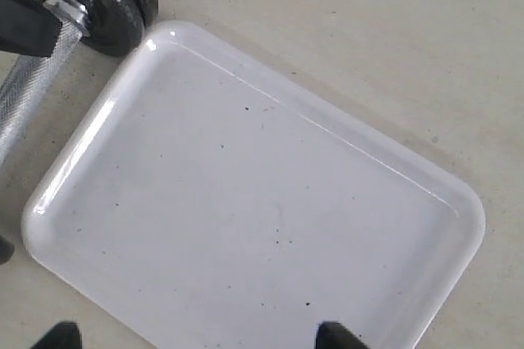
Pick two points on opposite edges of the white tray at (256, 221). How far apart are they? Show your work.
True span ≈ 27.0 cm
Edge pixels: (87, 114), (418, 341)
Apparent span = sqrt((418 - 87)^2 + (341 - 114)^2) = 401 px
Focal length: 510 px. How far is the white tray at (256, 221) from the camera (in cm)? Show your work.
Distance = focal length * true span / apparent span = 510 * 27.0 / 401 = 34.3 cm
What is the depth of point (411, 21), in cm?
35.4
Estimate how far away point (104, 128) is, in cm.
36.8
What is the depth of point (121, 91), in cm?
37.0
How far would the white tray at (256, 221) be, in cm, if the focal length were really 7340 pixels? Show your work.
Distance = focal length * true span / apparent span = 7340 * 27.0 / 401 = 494.2 cm
